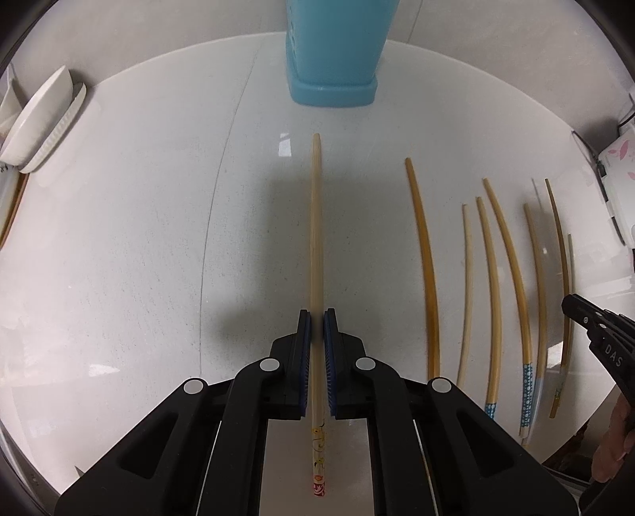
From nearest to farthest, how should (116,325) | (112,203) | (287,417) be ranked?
(287,417) < (116,325) < (112,203)

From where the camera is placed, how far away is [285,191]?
156 millimetres

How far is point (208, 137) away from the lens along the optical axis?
0.545ft

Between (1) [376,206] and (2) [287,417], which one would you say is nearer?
(2) [287,417]

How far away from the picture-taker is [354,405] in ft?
0.206

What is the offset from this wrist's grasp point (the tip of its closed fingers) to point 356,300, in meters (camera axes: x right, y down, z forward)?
(0.025, -0.012, 0.010)

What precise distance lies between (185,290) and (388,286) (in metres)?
0.126

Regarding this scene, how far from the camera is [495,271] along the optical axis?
0.486 feet

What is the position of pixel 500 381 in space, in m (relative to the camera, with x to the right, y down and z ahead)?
(0.142, 0.092, 0.128)

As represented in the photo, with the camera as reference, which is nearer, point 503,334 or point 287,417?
point 287,417

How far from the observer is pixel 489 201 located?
164 mm

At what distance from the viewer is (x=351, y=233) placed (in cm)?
15.0

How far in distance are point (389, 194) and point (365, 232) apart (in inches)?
1.36

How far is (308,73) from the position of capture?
14.9 centimetres

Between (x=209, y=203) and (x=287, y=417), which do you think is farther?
(x=209, y=203)

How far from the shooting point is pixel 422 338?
5.36 inches

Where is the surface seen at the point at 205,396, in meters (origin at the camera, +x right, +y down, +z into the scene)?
(-0.033, 0.041, 0.060)

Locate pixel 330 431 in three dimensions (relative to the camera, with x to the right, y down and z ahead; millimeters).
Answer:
(10, 103, 120)

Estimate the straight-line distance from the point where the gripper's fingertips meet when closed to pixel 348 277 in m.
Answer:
0.035

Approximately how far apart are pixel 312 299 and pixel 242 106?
17.3cm

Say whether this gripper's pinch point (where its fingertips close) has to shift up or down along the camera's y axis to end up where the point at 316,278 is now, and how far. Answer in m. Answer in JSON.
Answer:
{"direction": "up", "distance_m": 0.025}

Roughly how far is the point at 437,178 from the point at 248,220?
5.64 inches

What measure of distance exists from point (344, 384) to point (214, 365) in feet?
0.305

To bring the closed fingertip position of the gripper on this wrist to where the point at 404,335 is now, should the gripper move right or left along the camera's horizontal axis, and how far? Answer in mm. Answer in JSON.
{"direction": "right", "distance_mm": 55}

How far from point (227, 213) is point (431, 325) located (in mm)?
150

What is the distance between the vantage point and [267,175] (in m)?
0.158

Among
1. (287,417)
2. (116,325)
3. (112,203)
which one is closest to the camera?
(287,417)
